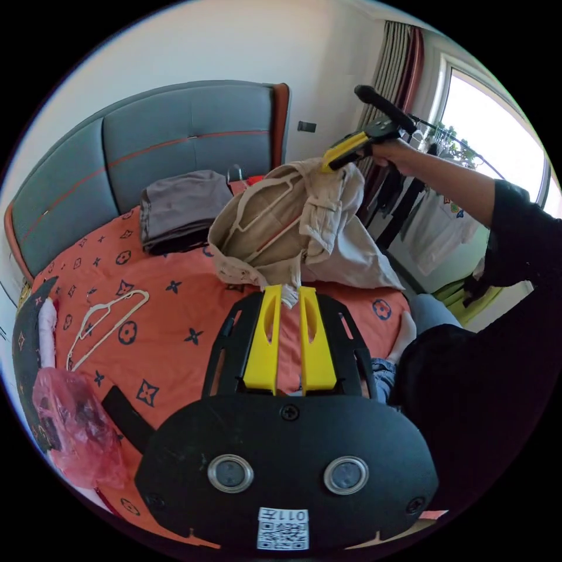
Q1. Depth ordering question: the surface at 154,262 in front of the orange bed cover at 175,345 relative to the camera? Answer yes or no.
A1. No

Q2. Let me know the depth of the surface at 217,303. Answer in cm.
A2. 48.4 cm

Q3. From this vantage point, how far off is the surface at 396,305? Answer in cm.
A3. 57.5 cm

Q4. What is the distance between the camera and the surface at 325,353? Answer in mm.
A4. 72 mm

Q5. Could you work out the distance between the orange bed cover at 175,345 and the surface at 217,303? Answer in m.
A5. 0.178 m

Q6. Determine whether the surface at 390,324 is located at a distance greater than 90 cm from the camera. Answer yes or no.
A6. No

